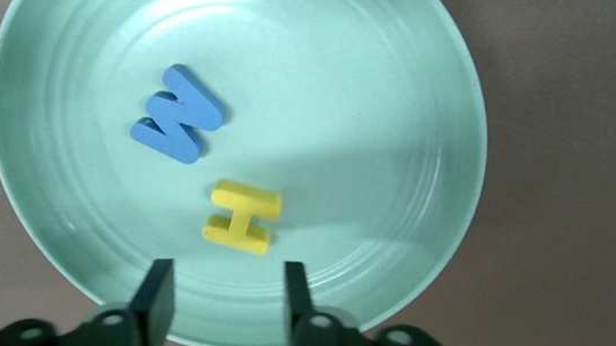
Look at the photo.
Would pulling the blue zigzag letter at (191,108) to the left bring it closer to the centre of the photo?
no
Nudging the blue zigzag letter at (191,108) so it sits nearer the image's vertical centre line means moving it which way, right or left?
right
